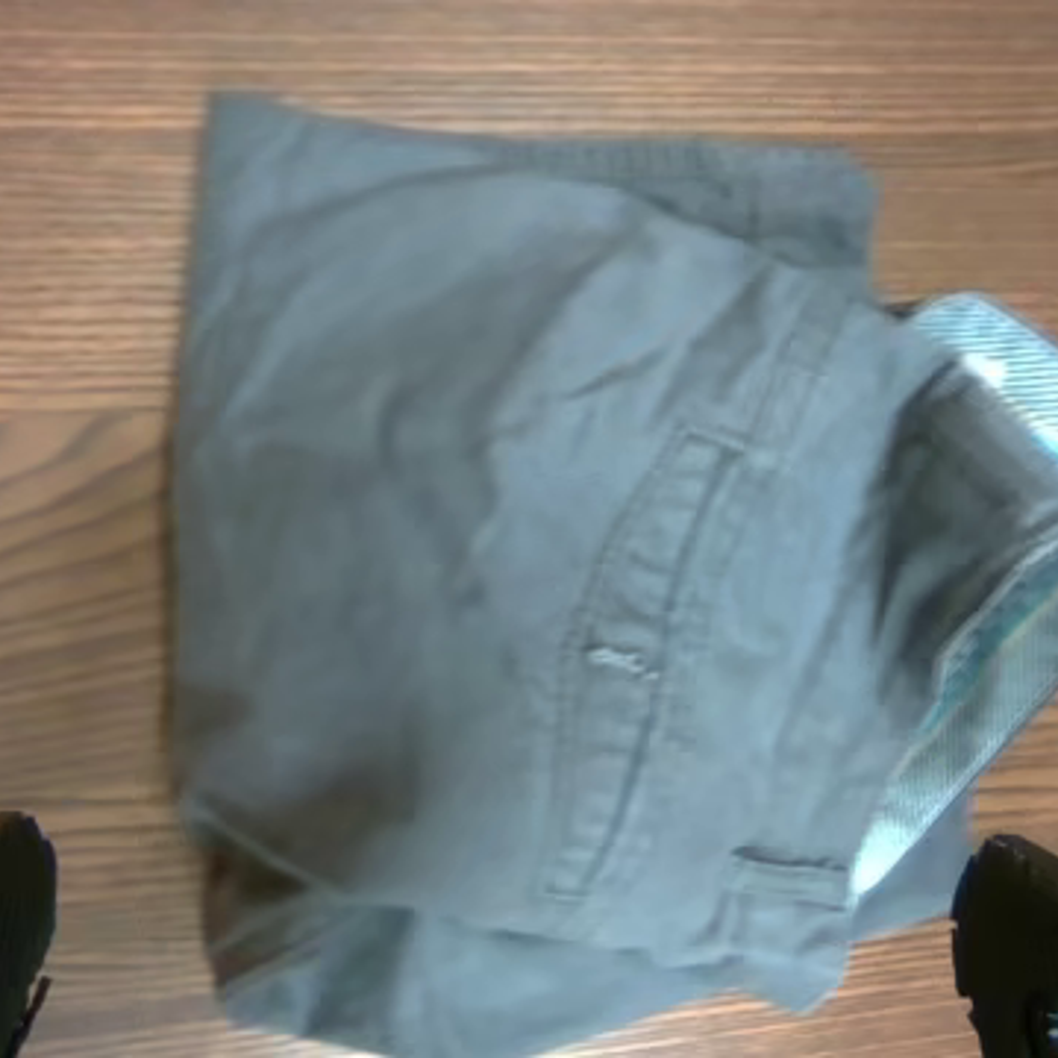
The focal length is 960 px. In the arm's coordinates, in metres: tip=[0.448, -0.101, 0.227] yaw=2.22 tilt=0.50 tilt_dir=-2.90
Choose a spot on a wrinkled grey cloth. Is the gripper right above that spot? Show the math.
Wrinkled grey cloth: pixel (668, 542)
Spot straight below the gripper: (363, 628)
Gap right in the picture ≈ 0.074 m
Gap up in the picture ≈ 0.032 m
Picture right, in the arm's axes = (cos(yaw), sin(yaw)) = (cos(2.22), sin(2.22)) = (-0.605, 0.797)
Picture up, in the arm's axes = (-sin(yaw), cos(yaw)) = (-0.797, -0.605)
Move = gap right · picture right + gap up · picture up = 0.074 · (-0.605, 0.797) + 0.032 · (-0.797, -0.605) = (-0.070, 0.040) m
New position = tip + move = (0.448, -0.101) + (-0.070, 0.040) = (0.378, -0.061) m
Length of the move = √((-0.070)² + 0.040²) = 0.081 m
Lined up (within 0.02 m)? 0.081 ≥ 0.02, so no
